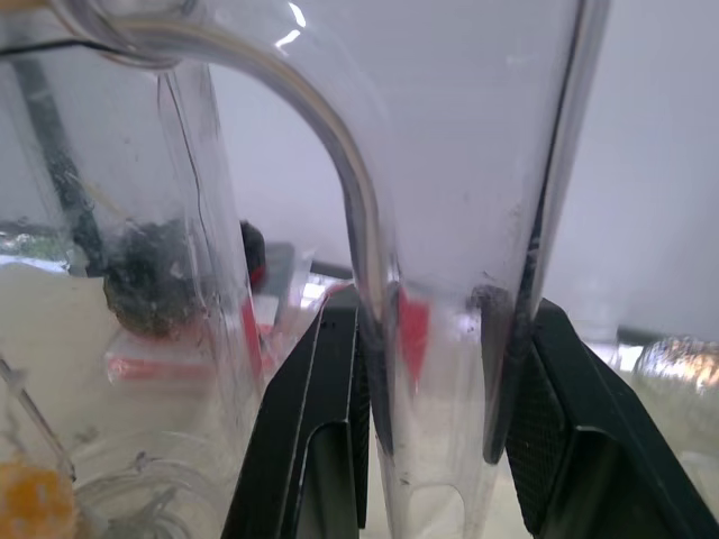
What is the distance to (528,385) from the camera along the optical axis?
0.07 metres

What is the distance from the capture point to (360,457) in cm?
6.6

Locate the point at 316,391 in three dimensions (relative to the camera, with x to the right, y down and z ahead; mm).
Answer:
(-6, 17, 63)

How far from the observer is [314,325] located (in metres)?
0.07

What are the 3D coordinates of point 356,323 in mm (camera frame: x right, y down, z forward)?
(0, 9, 76)

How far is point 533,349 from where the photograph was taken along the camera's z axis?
0.219 feet

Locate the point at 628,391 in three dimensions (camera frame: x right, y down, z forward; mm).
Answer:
(44, 20, 71)

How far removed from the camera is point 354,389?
6.4 centimetres

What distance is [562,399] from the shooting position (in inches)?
2.47

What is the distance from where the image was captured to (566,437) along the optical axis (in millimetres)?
62

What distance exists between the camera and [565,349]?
6.8 centimetres

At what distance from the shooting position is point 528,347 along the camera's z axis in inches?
2.65
